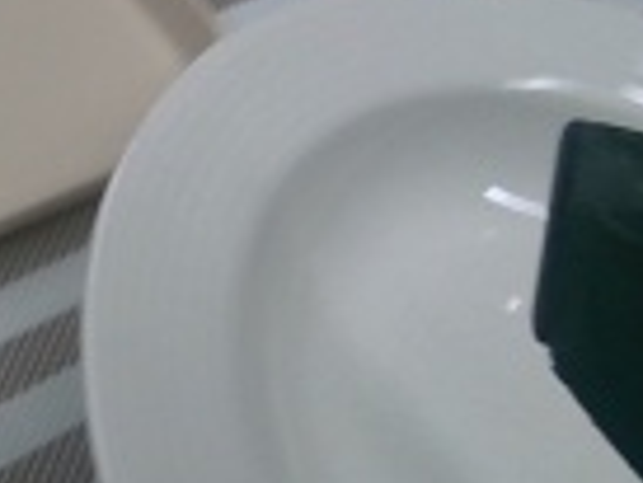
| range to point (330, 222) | 0.231 m |
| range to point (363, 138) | 0.234 m |
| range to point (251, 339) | 0.201 m |
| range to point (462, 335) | 0.238 m |
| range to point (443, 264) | 0.246 m |
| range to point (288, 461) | 0.198 m |
